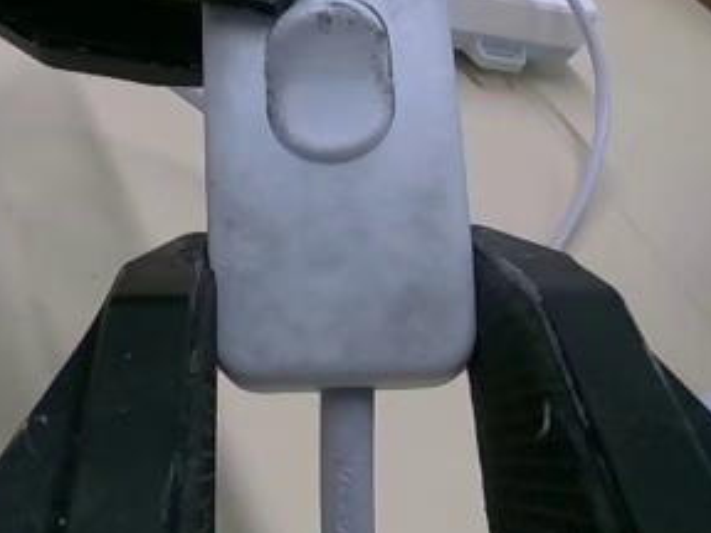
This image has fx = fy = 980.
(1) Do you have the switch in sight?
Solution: yes
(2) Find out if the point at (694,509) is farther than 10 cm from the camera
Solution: no
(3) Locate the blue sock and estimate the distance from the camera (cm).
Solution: I don't see a blue sock.
